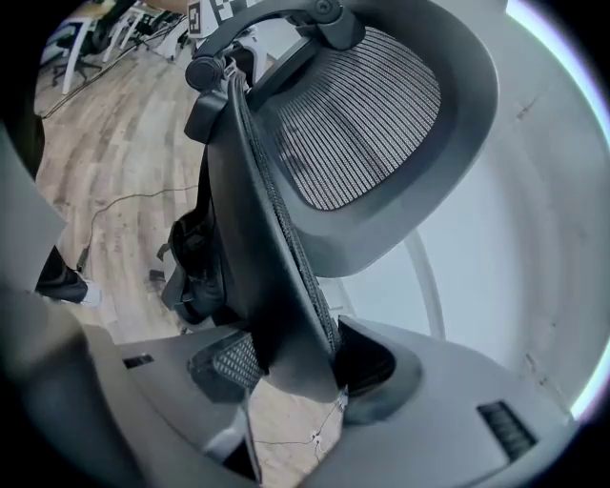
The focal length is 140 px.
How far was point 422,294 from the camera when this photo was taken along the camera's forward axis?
1297 mm

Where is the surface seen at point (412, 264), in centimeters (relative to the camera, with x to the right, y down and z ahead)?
(113.5, 21.4, 130.7)

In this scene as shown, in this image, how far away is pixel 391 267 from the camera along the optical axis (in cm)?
139.9

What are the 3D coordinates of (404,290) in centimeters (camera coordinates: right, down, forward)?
(109.9, 50.7, 136.0)

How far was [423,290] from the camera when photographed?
1287 mm

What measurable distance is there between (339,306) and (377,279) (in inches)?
31.00

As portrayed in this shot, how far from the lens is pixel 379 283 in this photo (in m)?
1.436

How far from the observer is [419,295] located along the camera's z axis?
1.310 metres

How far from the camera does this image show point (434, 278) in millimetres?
1214

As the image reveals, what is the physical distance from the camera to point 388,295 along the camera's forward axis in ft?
4.721

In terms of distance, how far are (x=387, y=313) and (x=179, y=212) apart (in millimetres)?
2248

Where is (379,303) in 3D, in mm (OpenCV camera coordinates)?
(845, 669, 1447)

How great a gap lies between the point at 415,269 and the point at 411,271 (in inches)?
1.82

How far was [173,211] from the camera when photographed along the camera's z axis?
0.819 metres

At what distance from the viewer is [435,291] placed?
1223 mm
